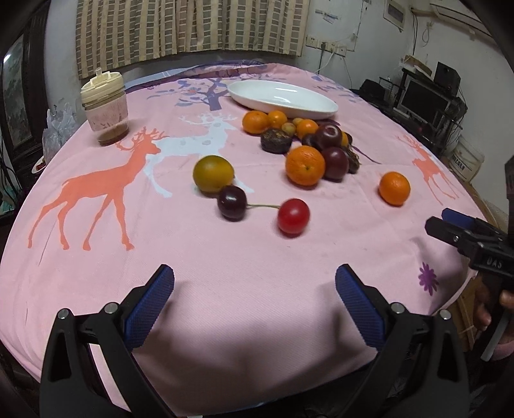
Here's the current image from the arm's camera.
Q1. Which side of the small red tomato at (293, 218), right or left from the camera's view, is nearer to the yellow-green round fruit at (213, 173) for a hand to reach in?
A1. left

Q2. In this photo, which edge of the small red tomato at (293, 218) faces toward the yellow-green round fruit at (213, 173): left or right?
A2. left

